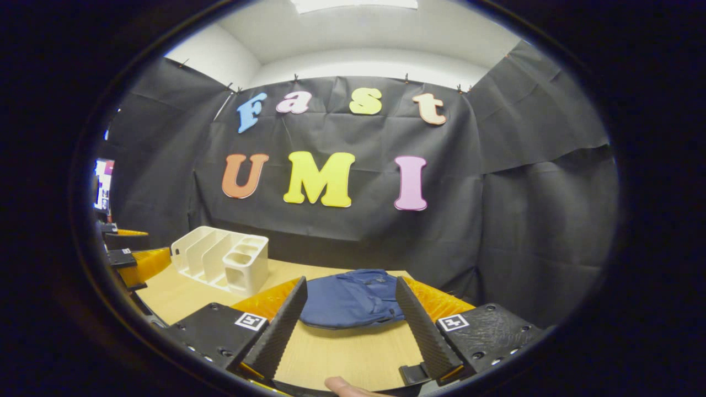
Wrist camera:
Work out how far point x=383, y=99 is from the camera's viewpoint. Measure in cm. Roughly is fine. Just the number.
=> 90
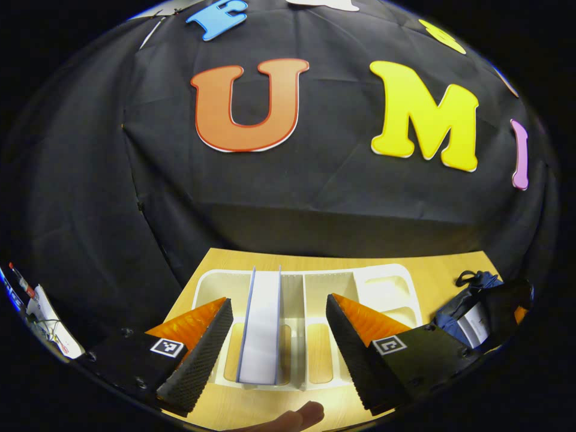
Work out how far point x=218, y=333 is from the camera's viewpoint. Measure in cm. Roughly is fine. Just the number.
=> 10
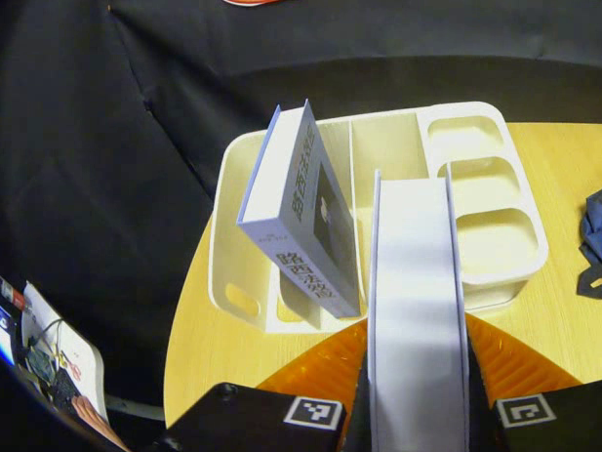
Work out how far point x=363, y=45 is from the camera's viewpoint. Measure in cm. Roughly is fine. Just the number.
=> 45
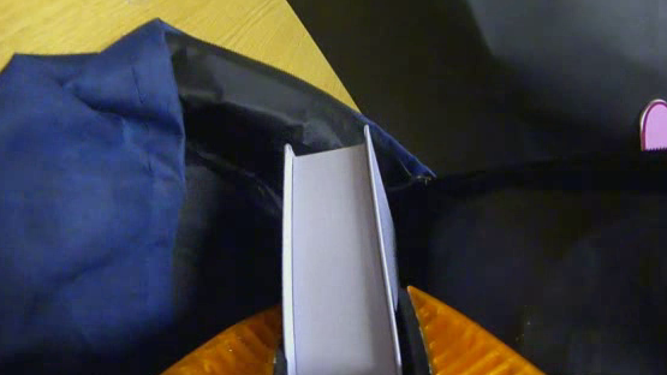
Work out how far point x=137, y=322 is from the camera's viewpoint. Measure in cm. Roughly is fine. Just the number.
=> 12
